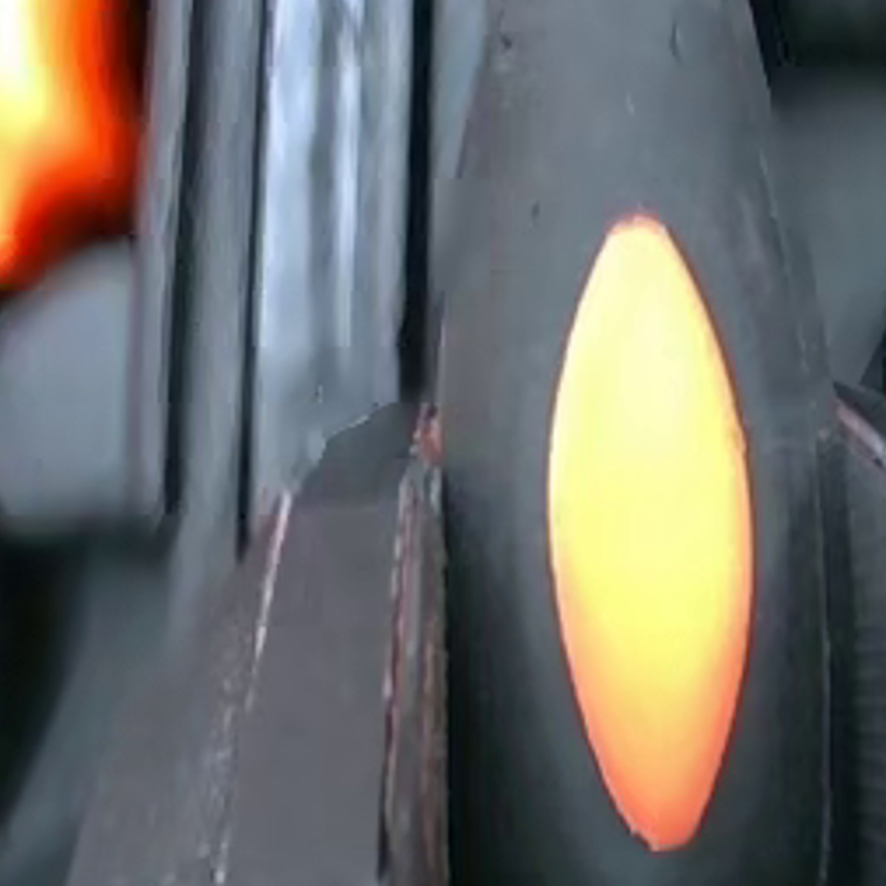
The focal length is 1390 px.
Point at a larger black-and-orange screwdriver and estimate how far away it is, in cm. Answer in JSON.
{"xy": [635, 400], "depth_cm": 7.8}
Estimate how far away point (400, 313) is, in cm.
10.7
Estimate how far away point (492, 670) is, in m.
0.077
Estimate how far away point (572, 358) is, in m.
0.080
